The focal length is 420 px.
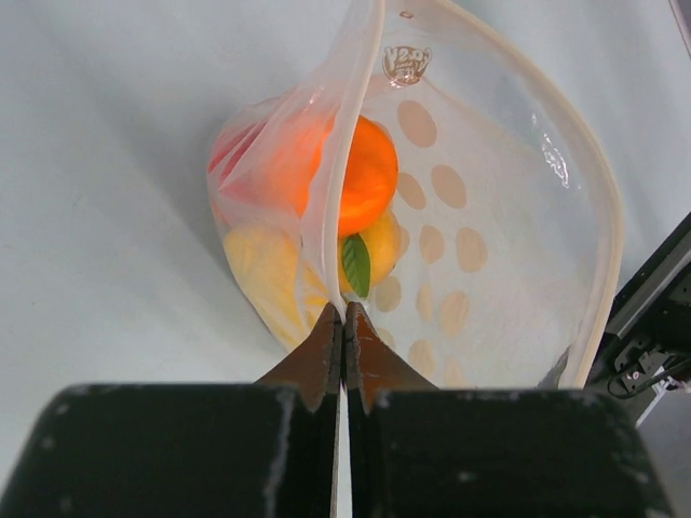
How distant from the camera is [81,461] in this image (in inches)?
1.20

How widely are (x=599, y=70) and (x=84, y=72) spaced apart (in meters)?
0.516

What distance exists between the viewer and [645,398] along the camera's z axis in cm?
54.1

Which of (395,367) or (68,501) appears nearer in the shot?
(68,501)

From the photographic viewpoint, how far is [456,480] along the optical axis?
0.099 feet

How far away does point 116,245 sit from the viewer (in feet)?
1.002

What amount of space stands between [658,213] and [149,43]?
60.7 centimetres

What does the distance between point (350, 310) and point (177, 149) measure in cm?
24.1

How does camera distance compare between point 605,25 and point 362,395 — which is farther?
point 605,25

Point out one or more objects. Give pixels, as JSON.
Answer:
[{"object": "zip-top bag", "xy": [491, 205]}]

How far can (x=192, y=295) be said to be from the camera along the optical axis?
32.9 cm

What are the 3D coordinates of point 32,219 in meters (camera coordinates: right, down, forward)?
(-0.220, -0.029, 0.284)

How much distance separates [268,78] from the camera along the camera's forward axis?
1.088 ft

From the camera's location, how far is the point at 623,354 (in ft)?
1.677

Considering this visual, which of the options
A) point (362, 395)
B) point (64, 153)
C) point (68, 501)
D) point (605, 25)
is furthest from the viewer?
point (605, 25)

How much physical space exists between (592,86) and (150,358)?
1.744 ft

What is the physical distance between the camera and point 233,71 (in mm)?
322

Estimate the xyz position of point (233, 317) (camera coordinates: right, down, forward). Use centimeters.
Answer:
(-9.7, 4.5, 34.2)
